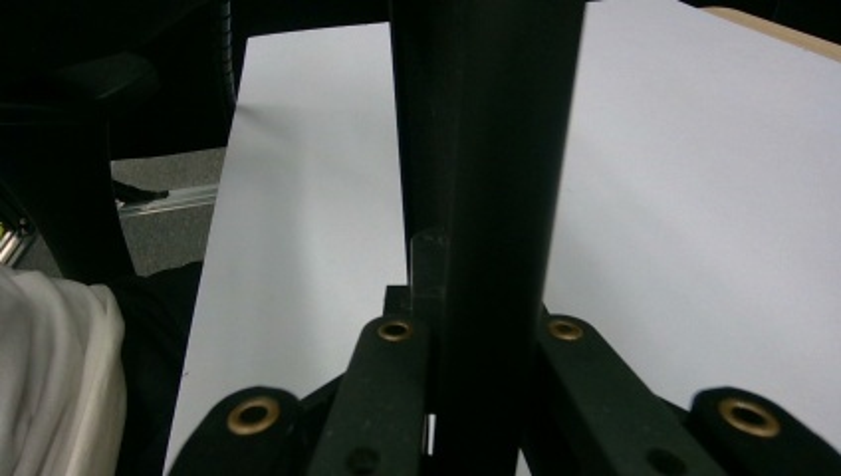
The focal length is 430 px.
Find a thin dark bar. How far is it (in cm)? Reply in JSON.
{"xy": [520, 34], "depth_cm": 4.3}
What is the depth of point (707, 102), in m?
0.318
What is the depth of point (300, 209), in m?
0.242
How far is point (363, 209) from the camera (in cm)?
24.0
